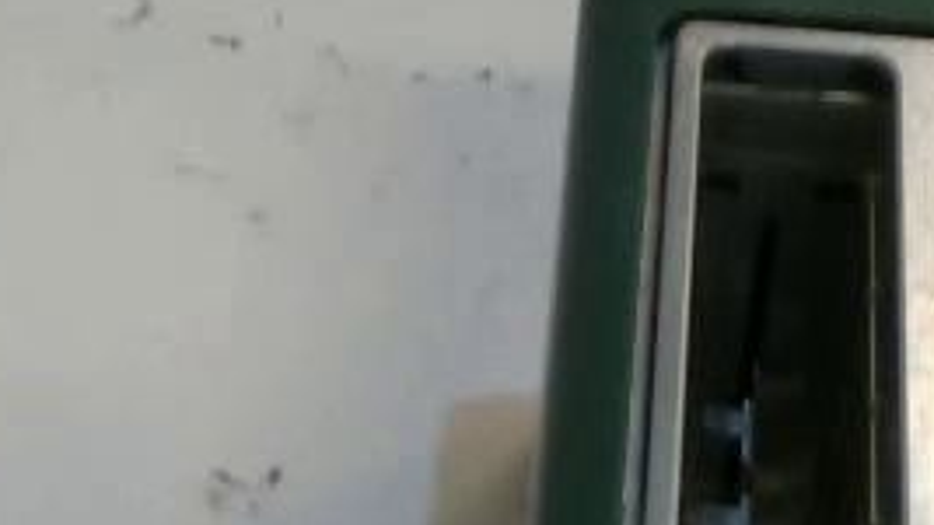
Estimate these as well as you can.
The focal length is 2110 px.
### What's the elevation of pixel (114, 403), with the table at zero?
Approximately 0.0 in.

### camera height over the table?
Approximately 16.6 in.

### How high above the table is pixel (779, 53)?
Approximately 6.1 in.

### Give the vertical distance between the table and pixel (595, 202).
Approximately 5.8 in.

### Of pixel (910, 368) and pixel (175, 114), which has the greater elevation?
Pixel (910, 368).

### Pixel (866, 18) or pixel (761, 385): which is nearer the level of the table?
Pixel (761, 385).

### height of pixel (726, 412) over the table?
Approximately 2.9 in.

